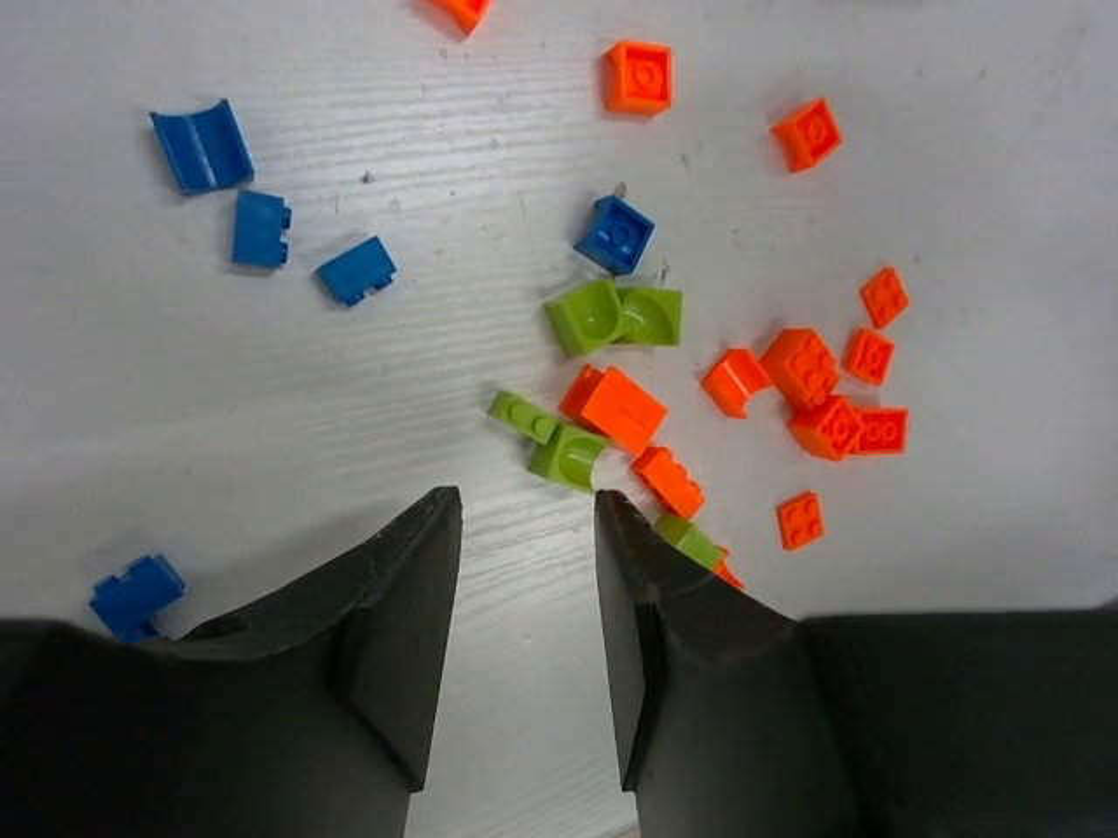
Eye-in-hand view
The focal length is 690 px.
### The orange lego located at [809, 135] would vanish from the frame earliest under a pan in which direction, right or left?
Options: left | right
left

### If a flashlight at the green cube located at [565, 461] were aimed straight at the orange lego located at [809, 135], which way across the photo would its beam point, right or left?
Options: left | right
right

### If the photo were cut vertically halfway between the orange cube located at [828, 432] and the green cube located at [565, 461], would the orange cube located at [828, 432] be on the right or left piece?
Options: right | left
right

